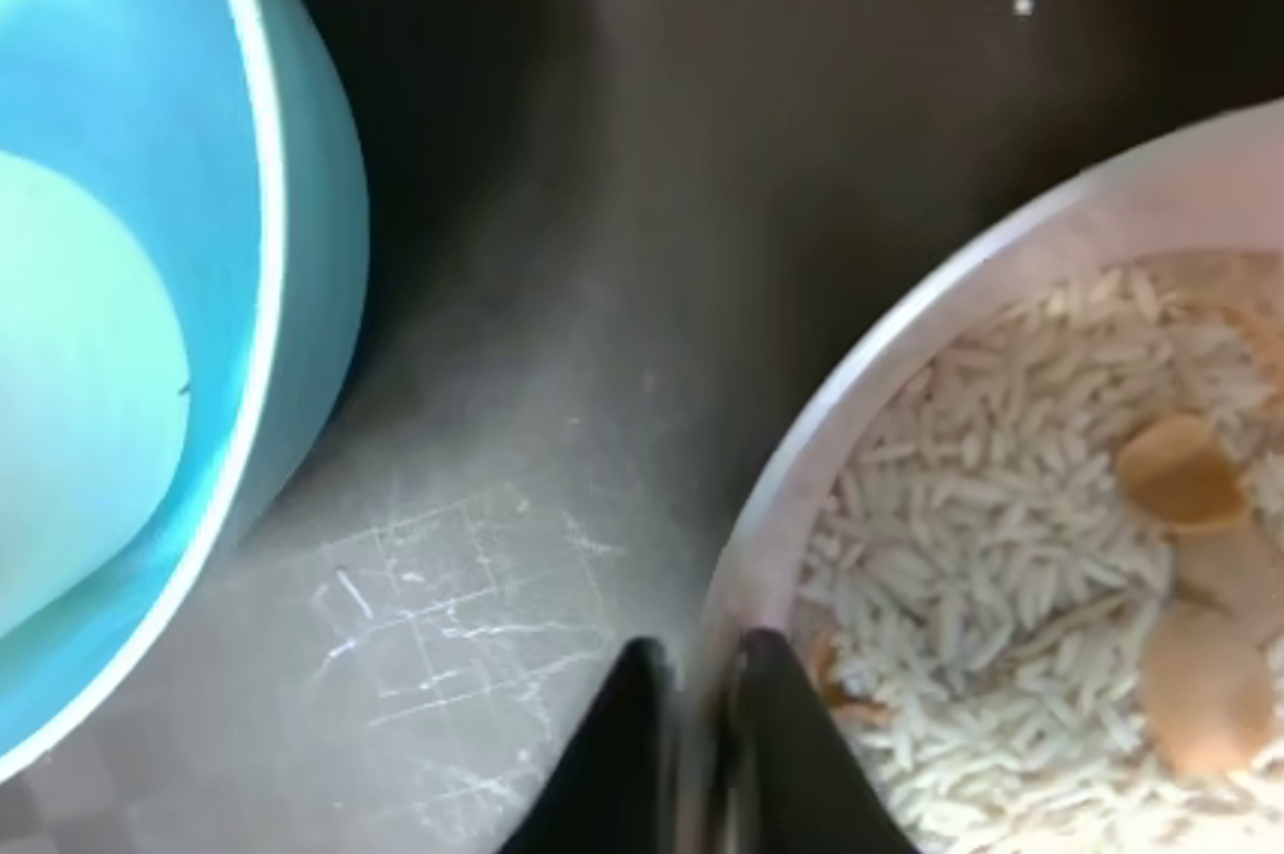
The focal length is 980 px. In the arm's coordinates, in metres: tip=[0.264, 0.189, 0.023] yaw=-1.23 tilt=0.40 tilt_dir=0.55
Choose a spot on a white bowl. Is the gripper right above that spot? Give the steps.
White bowl: pixel (1237, 151)
Going straight down, the gripper lands at: (708, 619)
Error right in the picture ~ 0.056 m
Error up in the picture ~ 0.057 m
Picture right, in the arm's axes = (cos(yaw), sin(yaw)) = (cos(-1.23), sin(-1.23)) = (0.334, -0.942)
Picture up, in the arm's axes = (-sin(yaw), cos(yaw)) = (0.942, 0.334)
Move = error right * picture right + error up * picture up = 0.056 * (0.334, -0.942) + 0.057 * (0.942, 0.334) = (0.072, -0.034) m
New position = tip + move = (0.264, 0.189) + (0.072, -0.034) = (0.336, 0.155) m
Distance to move = sqrt(0.072**2 + (-0.034)**2) = 0.080 m
Lined up (within 0.02 m)? 0.080 >= 0.02, so no
